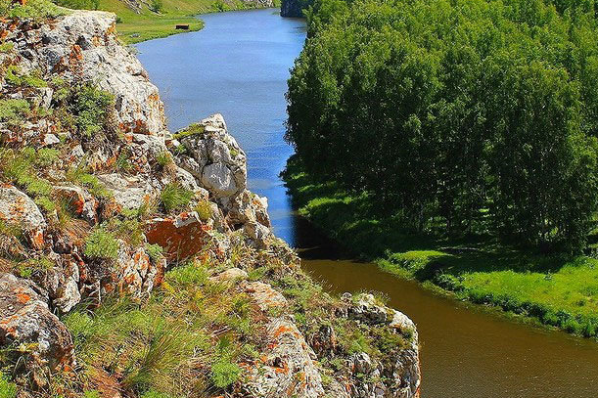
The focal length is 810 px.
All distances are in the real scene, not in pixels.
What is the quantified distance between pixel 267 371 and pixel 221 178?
176 inches

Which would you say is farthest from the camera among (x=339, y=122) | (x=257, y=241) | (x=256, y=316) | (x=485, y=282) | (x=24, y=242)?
(x=339, y=122)

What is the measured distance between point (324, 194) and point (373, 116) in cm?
724

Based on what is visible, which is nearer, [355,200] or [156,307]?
[156,307]

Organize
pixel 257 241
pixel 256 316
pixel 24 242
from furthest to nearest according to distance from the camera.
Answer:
pixel 257 241
pixel 256 316
pixel 24 242

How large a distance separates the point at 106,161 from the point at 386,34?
4768 centimetres

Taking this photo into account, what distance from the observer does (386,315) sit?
49.6 feet

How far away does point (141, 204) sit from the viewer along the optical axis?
434 inches

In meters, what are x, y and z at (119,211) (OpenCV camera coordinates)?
(-2.37, 0.17, 10.55)

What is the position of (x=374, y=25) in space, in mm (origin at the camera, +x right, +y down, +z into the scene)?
(6614, -15222, 70615)

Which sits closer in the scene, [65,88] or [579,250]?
[65,88]

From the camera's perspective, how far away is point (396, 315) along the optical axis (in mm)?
15414

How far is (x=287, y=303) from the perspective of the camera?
1259 centimetres

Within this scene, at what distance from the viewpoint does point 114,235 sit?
33.2 feet

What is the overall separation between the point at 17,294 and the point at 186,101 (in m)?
61.9

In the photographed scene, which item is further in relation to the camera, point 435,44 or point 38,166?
point 435,44

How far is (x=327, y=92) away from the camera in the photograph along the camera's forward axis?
50.5 meters

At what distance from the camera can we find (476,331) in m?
34.5

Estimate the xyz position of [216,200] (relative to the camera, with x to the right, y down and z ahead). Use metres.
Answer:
(-1.43, 0.03, 13.93)

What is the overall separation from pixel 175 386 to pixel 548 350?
2655 centimetres

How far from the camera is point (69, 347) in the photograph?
823 centimetres

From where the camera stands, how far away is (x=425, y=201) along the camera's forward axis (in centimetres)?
4590

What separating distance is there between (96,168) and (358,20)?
6561cm
